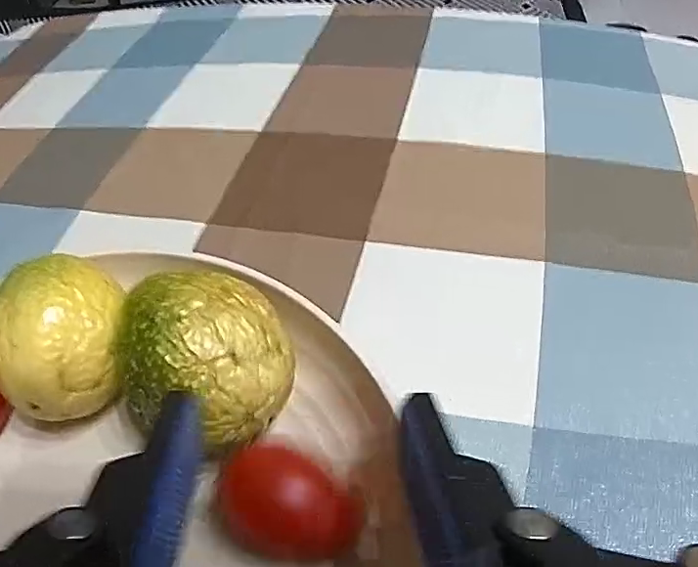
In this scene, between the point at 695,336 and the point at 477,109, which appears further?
the point at 477,109

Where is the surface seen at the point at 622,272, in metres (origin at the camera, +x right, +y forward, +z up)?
(0.103, 0.209, 0.004)

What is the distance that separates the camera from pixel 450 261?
221 millimetres

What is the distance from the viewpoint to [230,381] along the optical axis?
0.485 ft

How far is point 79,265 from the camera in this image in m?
0.171

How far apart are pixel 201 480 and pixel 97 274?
71 millimetres

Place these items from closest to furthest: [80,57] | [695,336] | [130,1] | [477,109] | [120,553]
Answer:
[120,553]
[695,336]
[477,109]
[80,57]
[130,1]

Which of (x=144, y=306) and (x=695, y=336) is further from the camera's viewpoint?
(x=695, y=336)

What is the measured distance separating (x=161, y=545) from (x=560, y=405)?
0.447 feet

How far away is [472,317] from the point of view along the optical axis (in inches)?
8.00

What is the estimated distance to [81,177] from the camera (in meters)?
0.282

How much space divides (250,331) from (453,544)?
88mm

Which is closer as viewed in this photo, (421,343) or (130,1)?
(421,343)

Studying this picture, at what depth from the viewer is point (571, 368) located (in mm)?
186

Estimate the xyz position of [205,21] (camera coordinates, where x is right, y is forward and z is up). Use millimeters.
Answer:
(-101, 393, 188)

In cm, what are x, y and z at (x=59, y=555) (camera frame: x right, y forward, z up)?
(-3.7, 6.6, -3.6)

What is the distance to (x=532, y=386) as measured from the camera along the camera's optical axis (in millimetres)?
183

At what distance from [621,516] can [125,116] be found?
0.309m

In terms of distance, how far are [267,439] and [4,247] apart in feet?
0.572

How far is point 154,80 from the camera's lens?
13.47 inches

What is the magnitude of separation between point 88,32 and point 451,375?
1.324 feet

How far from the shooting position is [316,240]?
0.235 meters

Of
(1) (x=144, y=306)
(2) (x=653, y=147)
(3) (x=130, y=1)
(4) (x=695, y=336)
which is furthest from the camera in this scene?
(3) (x=130, y=1)
